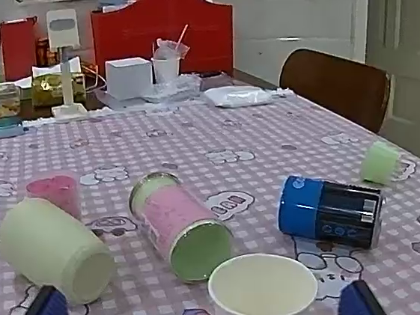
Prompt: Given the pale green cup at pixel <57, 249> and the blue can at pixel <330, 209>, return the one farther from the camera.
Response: I think the blue can.

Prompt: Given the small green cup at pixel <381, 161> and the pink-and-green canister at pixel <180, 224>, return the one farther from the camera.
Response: I think the small green cup.

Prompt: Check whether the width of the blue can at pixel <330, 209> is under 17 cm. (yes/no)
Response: Yes.

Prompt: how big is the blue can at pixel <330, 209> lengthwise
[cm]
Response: It comes to about 10.9 cm.

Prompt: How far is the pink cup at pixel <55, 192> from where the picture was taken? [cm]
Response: Looks like 48.0 cm.

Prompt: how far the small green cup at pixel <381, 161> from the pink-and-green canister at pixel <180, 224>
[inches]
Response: 13.0 in or so.

